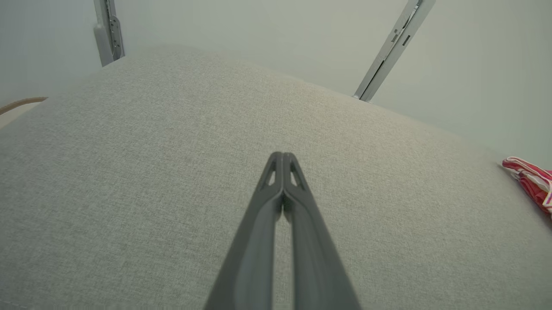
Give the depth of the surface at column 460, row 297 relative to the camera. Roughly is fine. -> About 21 centimeters
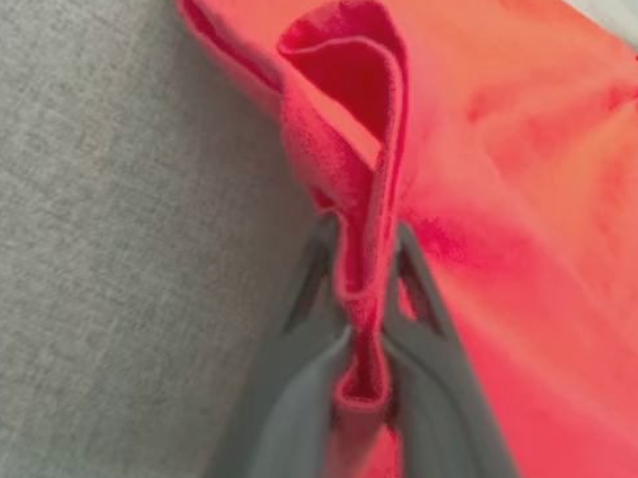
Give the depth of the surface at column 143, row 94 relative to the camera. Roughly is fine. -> About 15 centimeters
